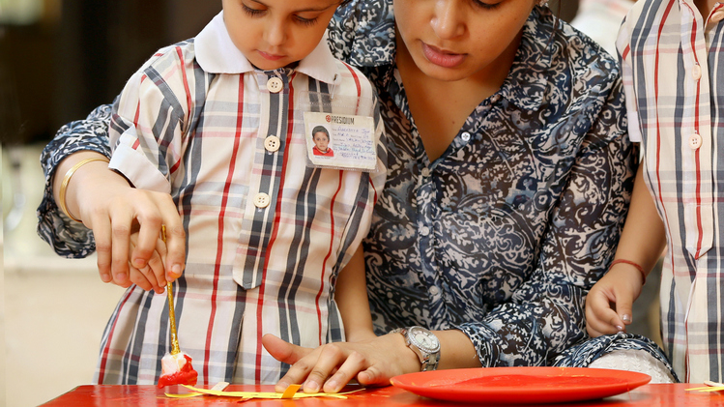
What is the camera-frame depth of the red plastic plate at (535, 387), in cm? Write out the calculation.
Edge pixels: (390, 382), (649, 382)
True size parallel to the image plane ≈ 21.8 cm
Apparent size = 649 − 390 = 259 px
Focal length ≈ 3170 px
Depth = focal length × true size / apparent size = 3170 × 21.8 / 259 = 266.8 cm
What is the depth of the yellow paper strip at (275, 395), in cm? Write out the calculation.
Edge pixels: (167, 392), (347, 398)
True size parallel to the image plane ≈ 15.4 cm
Apparent size = √((347 − 167)² + (398 − 392)²) = 180 px
Depth = focal length × true size / apparent size = 3170 × 15.4 / 180 = 271.2 cm
